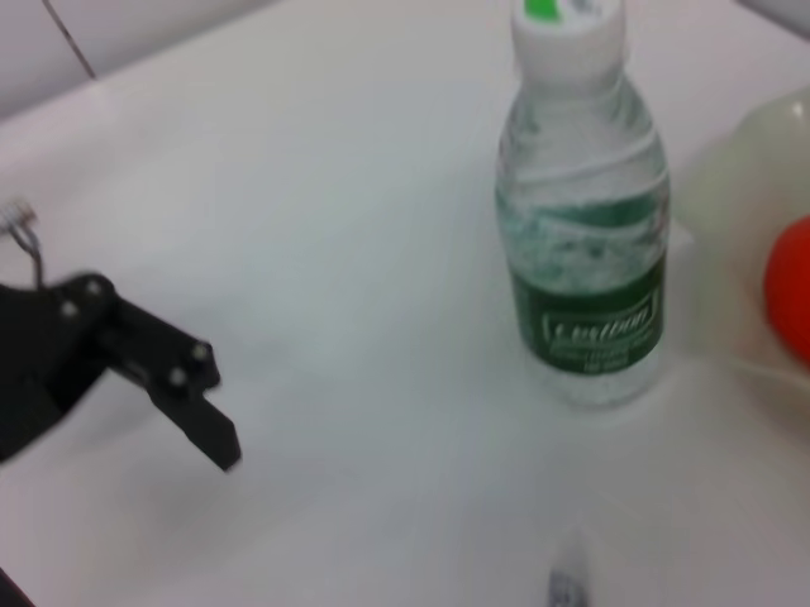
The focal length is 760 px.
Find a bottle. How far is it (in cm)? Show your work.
Pixel: (584, 173)
Endpoints: (496, 203), (668, 203)
Span in the image = 668 - 496 = 172 px
Actual span ~ 5.7 cm
Depth = focal length * actual span / span in the image = 760 * 5.7 / 172 = 25.2 cm
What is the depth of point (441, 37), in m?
0.539
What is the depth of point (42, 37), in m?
0.593
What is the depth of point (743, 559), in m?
0.275
